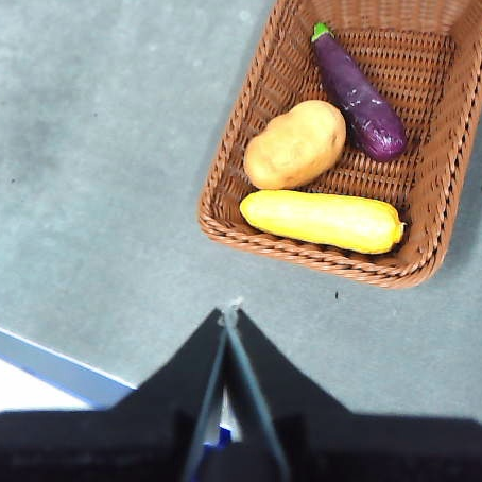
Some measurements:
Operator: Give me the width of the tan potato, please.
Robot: about 0.059m
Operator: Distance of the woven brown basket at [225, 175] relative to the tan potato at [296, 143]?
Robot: about 0.065m
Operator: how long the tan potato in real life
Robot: about 0.091m
